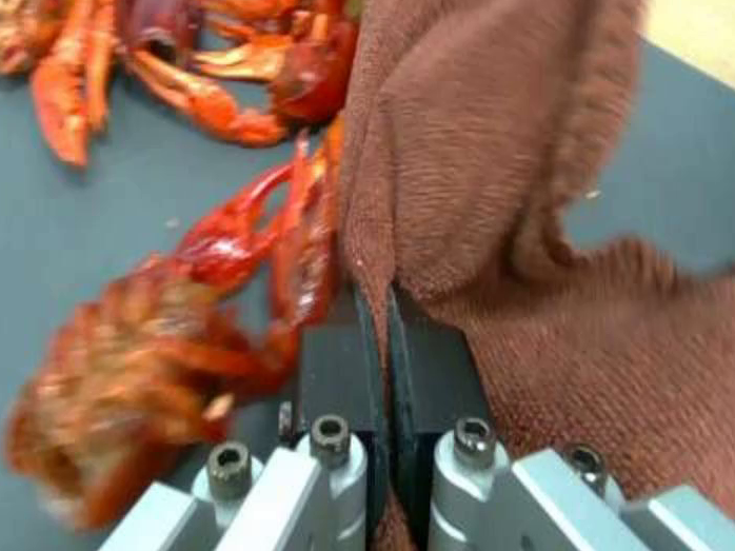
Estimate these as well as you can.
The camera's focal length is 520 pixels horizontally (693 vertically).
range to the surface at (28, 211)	13.0cm.
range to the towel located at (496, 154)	13.5cm.
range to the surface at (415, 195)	13.2cm.
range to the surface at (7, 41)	15.9cm.
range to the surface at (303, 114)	17.7cm.
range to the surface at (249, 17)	19.3cm.
